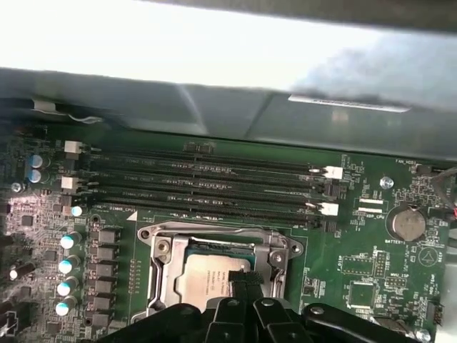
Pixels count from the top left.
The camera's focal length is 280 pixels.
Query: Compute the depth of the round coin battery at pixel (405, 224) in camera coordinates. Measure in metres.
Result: 0.172m
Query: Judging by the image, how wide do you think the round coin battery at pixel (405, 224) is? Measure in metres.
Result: 0.021m
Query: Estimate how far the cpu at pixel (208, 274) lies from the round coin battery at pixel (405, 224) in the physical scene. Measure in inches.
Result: 4.9in
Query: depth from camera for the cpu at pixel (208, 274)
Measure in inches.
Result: 6.7in
